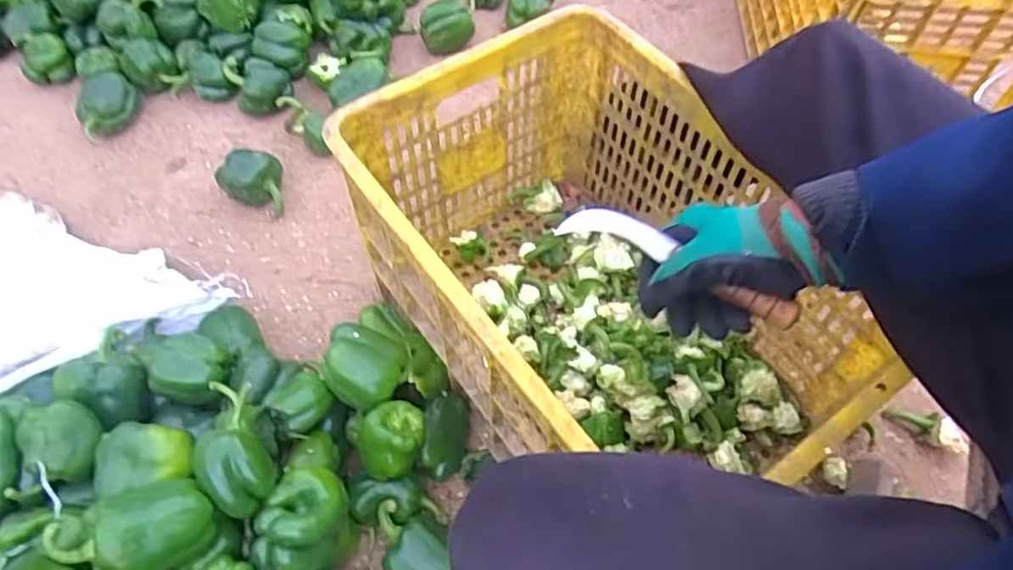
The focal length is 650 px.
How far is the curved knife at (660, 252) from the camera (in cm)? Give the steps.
Opposite edges: (570, 215), (799, 314)
True span across the view ≈ 18.2 cm
Span in pixels = √((799 - 570)² + (314 - 215)²) = 249 px
Depth = focal length · true span / span in pixels = 650 · 18.2 / 249 = 47.5 cm
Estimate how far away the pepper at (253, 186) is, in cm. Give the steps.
Opposite edges: (214, 178), (282, 178)
True span across the view ≈ 9.5 cm
Span in pixels = 282 - 214 = 68 px
Depth = focal length · true span / span in pixels = 650 · 9.5 / 68 = 90.8 cm
